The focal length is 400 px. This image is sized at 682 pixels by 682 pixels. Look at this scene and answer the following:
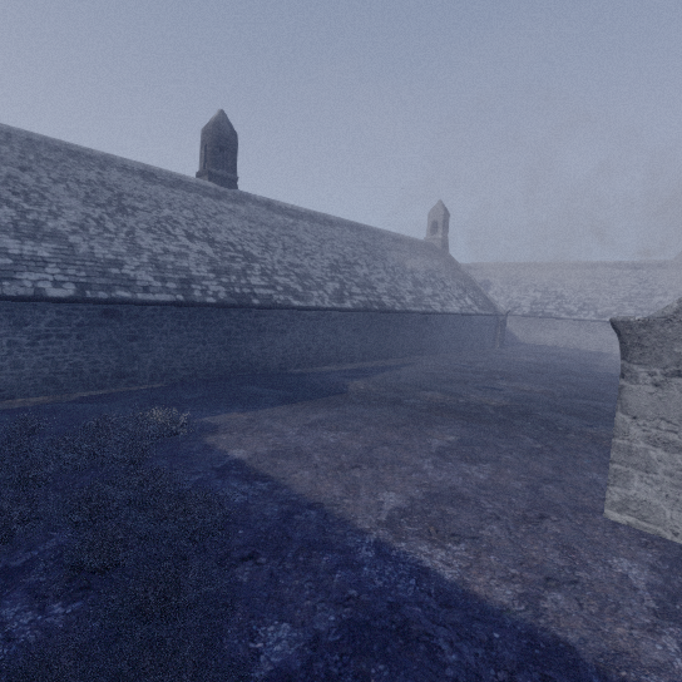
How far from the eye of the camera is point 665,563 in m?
5.69

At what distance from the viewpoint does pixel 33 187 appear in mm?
13476

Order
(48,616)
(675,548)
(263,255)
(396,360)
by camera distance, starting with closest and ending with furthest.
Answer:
(48,616), (675,548), (263,255), (396,360)

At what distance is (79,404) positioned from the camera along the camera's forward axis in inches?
431

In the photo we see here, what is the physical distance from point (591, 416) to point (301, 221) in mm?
18577

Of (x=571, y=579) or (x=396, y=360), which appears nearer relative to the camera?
(x=571, y=579)

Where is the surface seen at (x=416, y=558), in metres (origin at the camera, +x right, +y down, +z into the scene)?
(0.99, 2.84, 5.39)

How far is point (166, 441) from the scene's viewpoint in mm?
8330

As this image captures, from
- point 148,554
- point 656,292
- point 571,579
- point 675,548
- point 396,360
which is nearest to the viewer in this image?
point 148,554

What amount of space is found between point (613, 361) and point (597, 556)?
2944 centimetres

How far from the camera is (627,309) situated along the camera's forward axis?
122ft

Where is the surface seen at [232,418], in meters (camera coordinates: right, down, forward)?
(-2.89, 2.03, 10.68)

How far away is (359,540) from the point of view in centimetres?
568

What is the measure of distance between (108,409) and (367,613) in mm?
9122

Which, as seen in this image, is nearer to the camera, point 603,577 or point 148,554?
point 148,554

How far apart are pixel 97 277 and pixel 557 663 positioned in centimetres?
1394

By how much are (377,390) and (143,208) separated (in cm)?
1213

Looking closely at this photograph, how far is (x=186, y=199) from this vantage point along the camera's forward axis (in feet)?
61.8

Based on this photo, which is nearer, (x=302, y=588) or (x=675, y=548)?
(x=302, y=588)

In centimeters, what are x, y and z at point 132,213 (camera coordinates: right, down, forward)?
(-832, -508, 1563)

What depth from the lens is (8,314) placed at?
10625 millimetres

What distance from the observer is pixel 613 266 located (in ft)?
138

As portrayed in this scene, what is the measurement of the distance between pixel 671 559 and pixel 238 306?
45.2 ft
